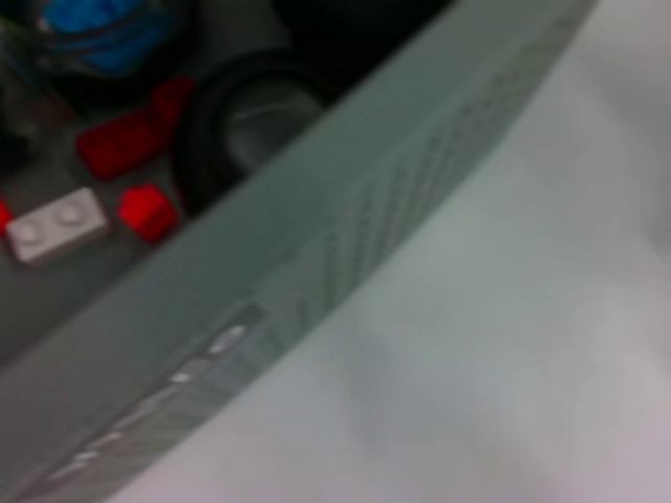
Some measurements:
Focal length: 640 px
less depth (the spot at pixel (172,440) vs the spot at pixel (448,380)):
the spot at pixel (172,440)
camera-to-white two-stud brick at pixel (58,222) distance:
22.8cm
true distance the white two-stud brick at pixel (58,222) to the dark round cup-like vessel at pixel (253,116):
8.1cm
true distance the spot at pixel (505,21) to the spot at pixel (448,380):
16.0cm
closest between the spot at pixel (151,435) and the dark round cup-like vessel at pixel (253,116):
the spot at pixel (151,435)
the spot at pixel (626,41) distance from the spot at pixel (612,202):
7.0cm
